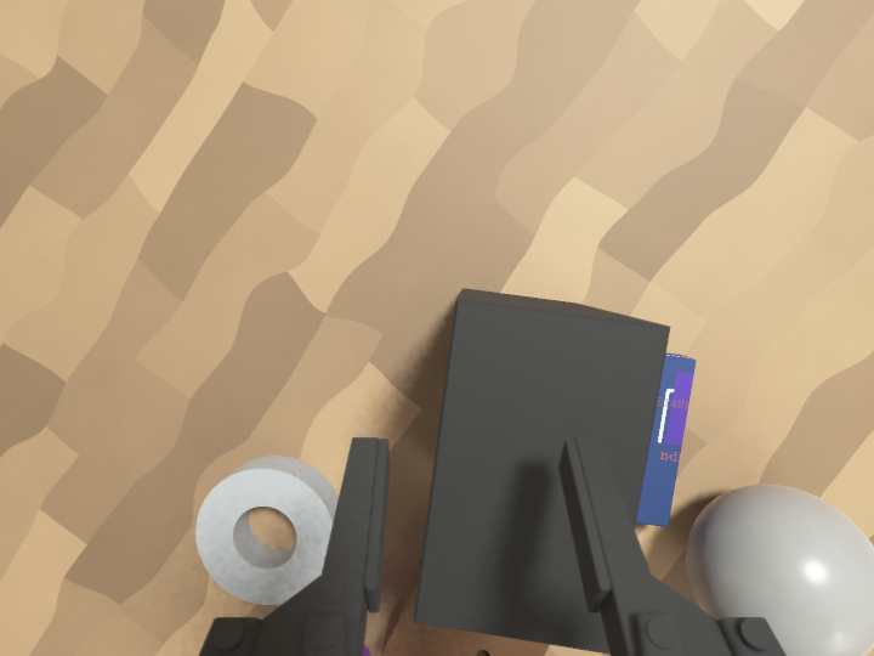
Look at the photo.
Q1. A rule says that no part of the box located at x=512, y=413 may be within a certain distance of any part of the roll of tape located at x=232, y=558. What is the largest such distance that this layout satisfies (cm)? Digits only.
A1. 5.5

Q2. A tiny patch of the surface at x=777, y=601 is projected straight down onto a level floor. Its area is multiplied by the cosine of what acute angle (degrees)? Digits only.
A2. 34

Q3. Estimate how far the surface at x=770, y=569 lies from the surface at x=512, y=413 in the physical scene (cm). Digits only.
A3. 14.1

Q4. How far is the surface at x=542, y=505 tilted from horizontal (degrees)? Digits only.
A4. 0

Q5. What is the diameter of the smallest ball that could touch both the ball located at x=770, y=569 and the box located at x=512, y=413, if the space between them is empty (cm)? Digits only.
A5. 6.0

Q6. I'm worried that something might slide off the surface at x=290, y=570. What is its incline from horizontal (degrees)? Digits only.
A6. 1

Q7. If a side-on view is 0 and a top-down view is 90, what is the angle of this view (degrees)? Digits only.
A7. 83

